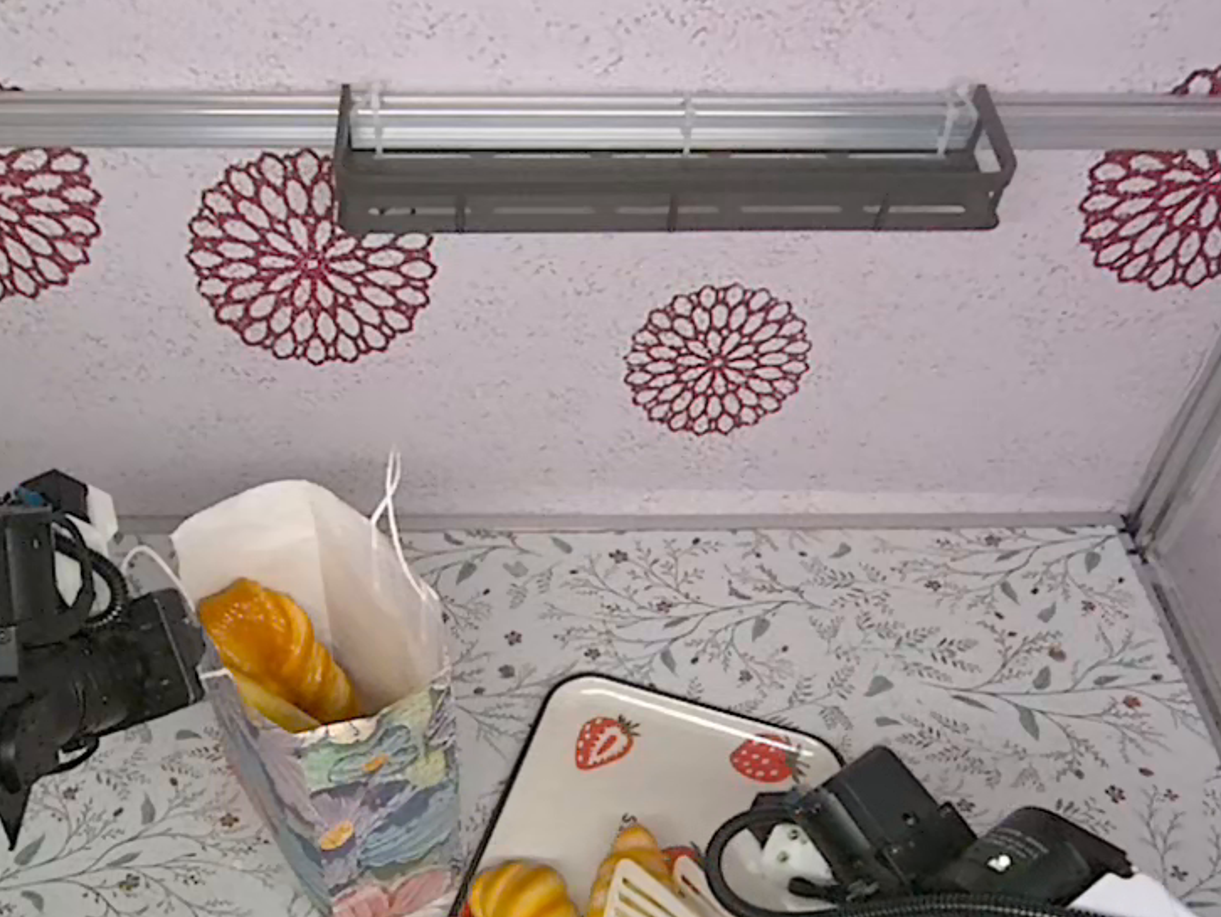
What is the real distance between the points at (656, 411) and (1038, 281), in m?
0.349
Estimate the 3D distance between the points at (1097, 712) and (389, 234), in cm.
74.0
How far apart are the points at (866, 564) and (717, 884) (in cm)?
61.9
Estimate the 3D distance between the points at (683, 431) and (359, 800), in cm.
56.4
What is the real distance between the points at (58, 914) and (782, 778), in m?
0.597
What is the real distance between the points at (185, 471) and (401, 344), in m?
0.262
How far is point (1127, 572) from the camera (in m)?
1.210
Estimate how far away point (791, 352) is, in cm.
114.3
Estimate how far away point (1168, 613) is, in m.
1.244
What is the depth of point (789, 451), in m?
1.233
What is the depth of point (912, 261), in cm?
106.8
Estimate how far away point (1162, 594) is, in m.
1.252
